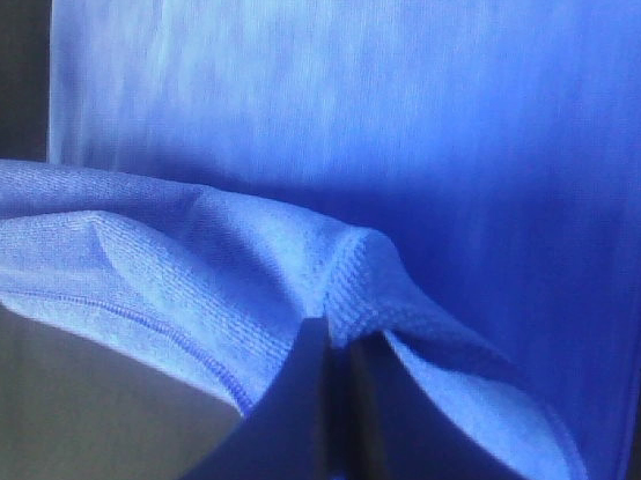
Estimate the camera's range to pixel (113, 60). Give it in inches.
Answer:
12 in
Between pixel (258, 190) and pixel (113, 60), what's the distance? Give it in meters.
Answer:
0.12 m
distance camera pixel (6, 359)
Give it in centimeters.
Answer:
40 cm
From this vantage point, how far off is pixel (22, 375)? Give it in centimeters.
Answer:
39 cm
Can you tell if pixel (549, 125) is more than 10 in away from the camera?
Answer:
no
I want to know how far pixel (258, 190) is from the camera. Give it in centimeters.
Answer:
26 cm
